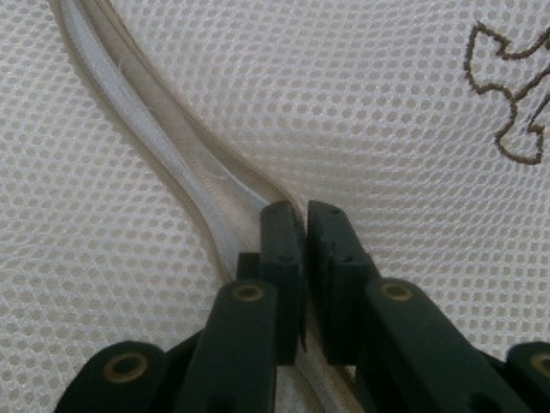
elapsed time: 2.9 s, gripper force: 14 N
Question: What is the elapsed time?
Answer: 2.9 s

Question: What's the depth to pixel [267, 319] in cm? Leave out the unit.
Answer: 6.2

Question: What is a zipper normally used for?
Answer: Opening and closing fabric items

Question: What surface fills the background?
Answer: White mesh fabric

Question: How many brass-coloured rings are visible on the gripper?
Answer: There are four brass-coloured rings.

